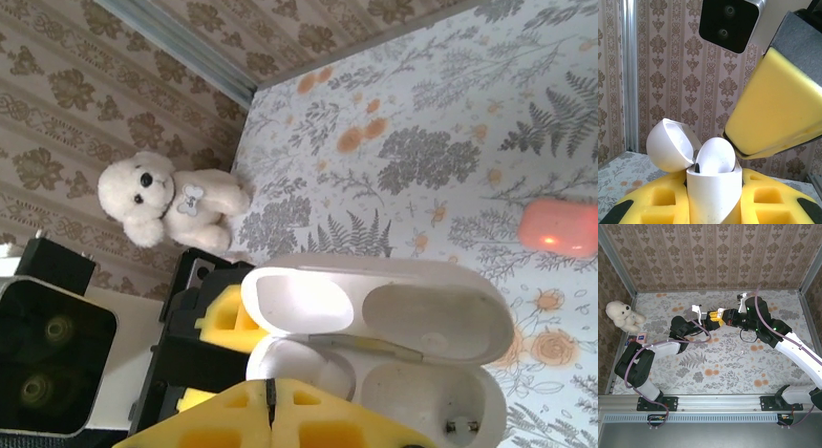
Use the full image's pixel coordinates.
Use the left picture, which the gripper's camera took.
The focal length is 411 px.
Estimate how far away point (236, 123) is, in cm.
86.9
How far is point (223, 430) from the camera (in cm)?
7.0
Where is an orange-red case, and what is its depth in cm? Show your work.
Location: (559, 225)
Edge pixels: (556, 253), (562, 201)
Span in the image = √((562 − 556)² + (253 − 201)²) = 52 px
Real span ≈ 4.5 cm
Distance from the camera = focal length × real span / span in the image = 411 × 4.5 / 52 = 35.6 cm
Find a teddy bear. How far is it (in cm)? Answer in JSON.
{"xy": [168, 202], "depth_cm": 64.3}
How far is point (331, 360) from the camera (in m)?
0.10
